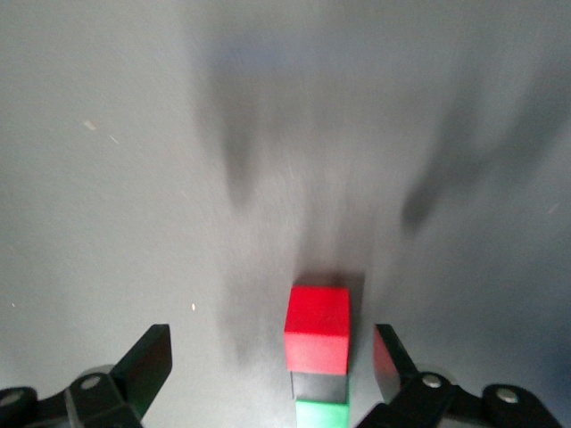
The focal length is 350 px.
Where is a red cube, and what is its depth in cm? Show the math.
Position in the image: (316, 332)
Opposite edges: (314, 372), (319, 287)
Apparent span = √((319 - 314)² + (372 - 287)²) = 85 px
Actual span ≈ 4.6 cm
Distance from the camera = focal length · actual span / apparent span = 350 · 4.6 / 85 = 18.9 cm
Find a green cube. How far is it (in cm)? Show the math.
Position in the image: (312, 414)
Opposite edges: (296, 414), (348, 414)
Apparent span = 348 - 296 = 52 px
Actual span ≈ 3.9 cm
Distance from the camera = focal length · actual span / apparent span = 350 · 3.9 / 52 = 26.2 cm
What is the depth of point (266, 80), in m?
0.14
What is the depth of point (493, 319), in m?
0.20
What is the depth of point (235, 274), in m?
0.21
